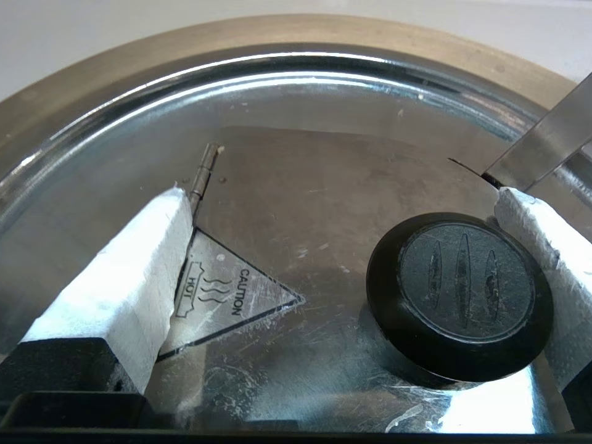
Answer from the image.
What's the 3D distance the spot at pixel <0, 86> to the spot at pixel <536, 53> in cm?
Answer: ~25 centimeters
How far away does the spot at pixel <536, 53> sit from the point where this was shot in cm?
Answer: 20 centimeters from the camera.
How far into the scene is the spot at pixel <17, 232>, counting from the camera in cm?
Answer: It's roughly 13 centimeters from the lens.
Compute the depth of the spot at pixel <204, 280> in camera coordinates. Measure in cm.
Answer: I'd estimate 12 centimeters.
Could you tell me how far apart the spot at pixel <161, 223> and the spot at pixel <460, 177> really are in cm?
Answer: Approximately 10 centimeters.
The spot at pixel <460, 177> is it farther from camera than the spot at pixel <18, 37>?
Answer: no
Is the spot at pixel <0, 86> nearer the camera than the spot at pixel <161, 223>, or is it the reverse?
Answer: The spot at pixel <161, 223> is closer to the camera.
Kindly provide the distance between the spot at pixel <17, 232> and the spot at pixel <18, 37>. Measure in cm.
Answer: Roughly 12 centimeters in a straight line.
